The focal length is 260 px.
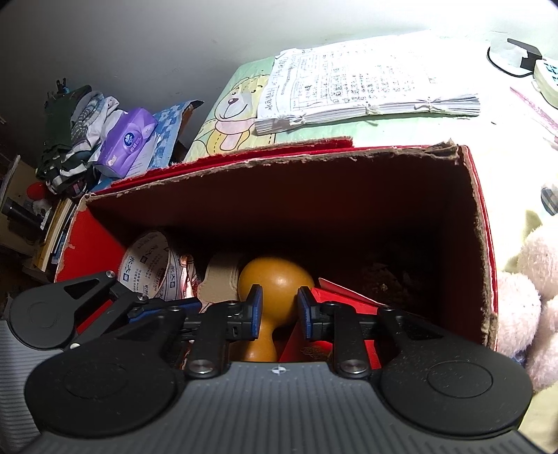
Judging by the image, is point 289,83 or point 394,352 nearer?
point 394,352

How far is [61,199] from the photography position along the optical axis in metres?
0.533

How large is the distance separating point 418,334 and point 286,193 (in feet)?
0.314

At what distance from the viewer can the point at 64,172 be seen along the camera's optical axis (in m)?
0.440

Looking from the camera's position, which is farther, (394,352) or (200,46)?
(200,46)

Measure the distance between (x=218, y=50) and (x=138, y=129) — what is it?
23.1 centimetres

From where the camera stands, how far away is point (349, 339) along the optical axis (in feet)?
0.231

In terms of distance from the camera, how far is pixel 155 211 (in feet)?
0.618

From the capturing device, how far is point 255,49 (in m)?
0.420

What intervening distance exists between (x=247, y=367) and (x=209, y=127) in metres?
0.389

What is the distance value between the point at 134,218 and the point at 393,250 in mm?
213

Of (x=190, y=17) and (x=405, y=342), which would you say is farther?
(x=190, y=17)

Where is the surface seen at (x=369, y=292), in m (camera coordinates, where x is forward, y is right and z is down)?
(0.154, 0.057, 0.041)

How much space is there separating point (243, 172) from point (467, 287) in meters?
0.112

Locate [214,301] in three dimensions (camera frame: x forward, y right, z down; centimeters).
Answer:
(19.9, -5.2, 5.9)

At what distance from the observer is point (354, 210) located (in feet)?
0.463

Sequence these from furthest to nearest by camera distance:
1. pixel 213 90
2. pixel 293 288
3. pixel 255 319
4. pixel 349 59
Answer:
pixel 213 90 → pixel 349 59 → pixel 293 288 → pixel 255 319

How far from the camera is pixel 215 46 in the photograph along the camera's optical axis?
16.64 inches

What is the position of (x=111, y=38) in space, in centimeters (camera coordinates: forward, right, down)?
(39.2, -39.3, -44.2)

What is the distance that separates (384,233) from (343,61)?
295 mm

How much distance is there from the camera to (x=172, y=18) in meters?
0.359

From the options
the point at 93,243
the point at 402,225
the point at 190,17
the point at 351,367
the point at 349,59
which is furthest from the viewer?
the point at 190,17

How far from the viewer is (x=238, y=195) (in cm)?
14.8
